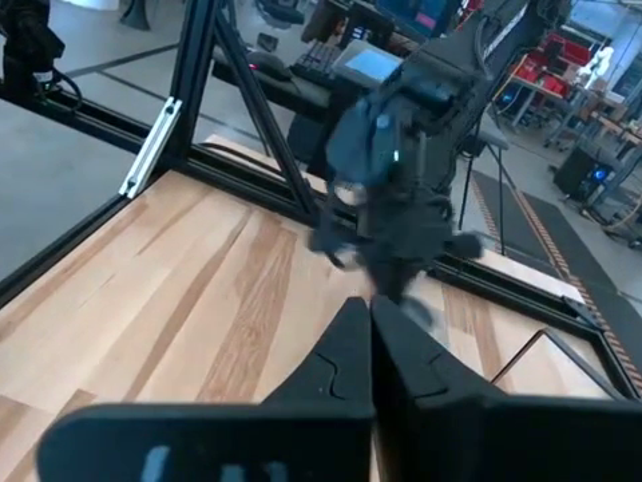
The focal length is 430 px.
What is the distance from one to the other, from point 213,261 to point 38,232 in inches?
56.90

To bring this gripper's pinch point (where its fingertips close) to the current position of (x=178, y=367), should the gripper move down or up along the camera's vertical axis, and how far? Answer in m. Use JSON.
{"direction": "down", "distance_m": 0.097}

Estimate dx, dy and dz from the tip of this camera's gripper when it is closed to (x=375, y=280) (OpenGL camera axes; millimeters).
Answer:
(48, -22, -350)

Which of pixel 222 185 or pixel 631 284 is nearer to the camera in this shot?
pixel 222 185

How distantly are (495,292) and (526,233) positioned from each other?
9.591 feet

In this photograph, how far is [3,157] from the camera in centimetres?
190.6

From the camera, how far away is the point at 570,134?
444.9cm

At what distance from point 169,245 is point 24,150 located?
6.441 feet

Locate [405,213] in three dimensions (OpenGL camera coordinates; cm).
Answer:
(7.9, 2.5, -40.4)

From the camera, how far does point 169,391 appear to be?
0.371m

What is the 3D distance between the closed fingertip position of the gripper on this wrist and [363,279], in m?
0.511

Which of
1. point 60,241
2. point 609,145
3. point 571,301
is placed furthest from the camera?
point 609,145

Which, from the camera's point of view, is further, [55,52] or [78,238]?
[55,52]

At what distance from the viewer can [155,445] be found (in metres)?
0.033

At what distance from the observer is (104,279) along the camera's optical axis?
445 millimetres

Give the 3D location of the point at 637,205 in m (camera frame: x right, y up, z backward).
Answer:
(2.979, 0.334, -4.080)

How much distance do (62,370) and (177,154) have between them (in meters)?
0.380

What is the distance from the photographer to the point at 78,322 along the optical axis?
0.393 metres

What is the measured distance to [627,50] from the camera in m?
4.175

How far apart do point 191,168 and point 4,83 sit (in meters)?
0.299

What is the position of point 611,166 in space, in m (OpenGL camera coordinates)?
(2.803, 0.716, -4.177)

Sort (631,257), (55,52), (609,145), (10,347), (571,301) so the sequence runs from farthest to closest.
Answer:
(609,145), (631,257), (571,301), (55,52), (10,347)

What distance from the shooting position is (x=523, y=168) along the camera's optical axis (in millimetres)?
4702

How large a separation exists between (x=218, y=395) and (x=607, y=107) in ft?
16.602

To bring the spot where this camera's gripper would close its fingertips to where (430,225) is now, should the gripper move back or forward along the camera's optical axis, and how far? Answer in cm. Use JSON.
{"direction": "forward", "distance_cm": 29.6}

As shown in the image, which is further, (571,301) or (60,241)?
(571,301)

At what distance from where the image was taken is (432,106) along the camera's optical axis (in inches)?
16.13
